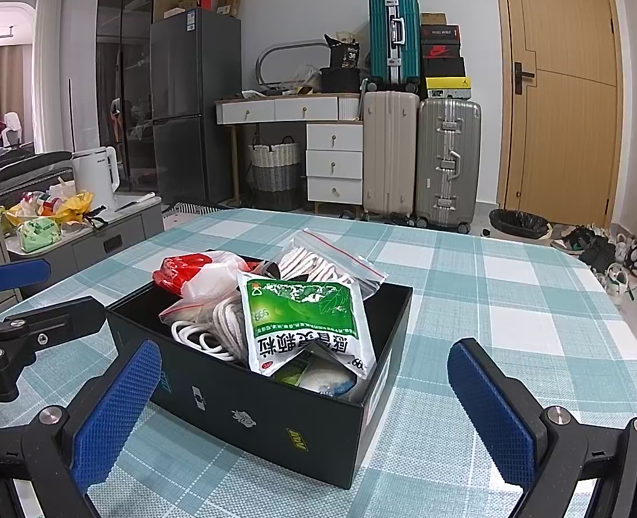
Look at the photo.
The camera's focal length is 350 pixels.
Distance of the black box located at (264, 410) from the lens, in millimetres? approx. 162 mm
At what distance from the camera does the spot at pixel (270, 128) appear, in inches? approx. 93.5 in
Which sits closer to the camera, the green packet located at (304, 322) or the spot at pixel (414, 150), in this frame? the green packet located at (304, 322)
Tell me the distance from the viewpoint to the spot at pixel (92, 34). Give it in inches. approx. 84.0 in
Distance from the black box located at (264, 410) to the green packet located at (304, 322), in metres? approx. 0.051 m
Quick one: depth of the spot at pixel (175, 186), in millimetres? approx. 2396 mm
